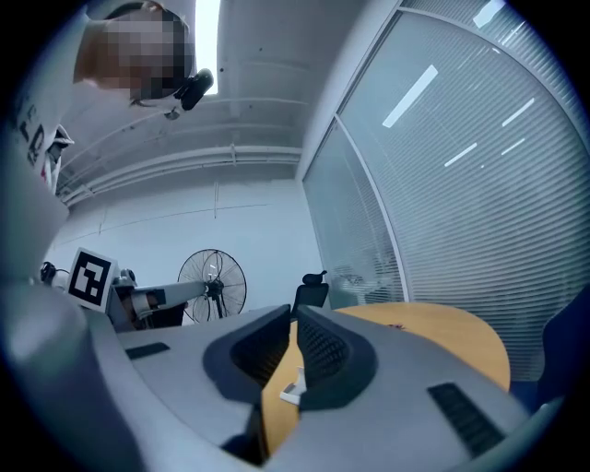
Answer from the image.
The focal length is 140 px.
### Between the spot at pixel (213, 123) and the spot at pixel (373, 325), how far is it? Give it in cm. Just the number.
287.7

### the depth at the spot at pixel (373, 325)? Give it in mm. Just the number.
66

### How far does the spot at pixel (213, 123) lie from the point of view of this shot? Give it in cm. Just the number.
168.4

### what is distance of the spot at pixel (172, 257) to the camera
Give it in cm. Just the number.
151.2

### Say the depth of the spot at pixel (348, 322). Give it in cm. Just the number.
7.3

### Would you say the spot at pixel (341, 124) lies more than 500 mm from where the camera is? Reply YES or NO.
YES.

